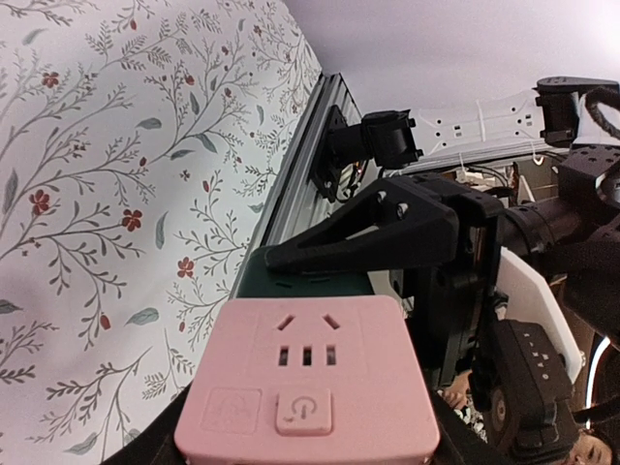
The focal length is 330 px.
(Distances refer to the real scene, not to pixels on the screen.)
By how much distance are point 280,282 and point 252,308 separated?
3.7 centimetres

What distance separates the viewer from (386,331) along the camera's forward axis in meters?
0.087

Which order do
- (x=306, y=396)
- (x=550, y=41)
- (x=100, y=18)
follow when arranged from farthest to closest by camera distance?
(x=550, y=41)
(x=100, y=18)
(x=306, y=396)

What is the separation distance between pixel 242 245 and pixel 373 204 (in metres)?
0.197

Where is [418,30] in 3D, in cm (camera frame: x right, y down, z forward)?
(21.3, -37.7, 53.2)

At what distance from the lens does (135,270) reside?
8.72 inches

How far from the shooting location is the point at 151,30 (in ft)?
0.812

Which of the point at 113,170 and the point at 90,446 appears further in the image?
the point at 113,170

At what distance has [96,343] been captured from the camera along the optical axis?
183 millimetres

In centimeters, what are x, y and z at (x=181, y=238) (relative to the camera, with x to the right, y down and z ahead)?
(-10.5, 0.9, 26.4)

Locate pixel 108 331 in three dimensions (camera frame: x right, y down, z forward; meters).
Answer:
(-0.137, 0.072, 0.193)

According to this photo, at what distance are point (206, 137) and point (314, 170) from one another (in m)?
0.204

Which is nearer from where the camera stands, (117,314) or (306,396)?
(306,396)

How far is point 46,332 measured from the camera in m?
0.154

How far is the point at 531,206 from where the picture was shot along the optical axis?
17.4 cm

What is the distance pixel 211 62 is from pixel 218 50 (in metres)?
0.024

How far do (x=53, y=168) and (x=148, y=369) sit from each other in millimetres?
159

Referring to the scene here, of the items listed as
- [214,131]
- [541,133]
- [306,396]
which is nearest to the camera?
[306,396]

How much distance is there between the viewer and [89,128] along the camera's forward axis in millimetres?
197

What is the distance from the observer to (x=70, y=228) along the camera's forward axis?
0.180m

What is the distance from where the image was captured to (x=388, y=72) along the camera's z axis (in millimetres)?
622

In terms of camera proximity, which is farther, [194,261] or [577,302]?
[194,261]

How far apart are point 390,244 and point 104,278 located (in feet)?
0.620
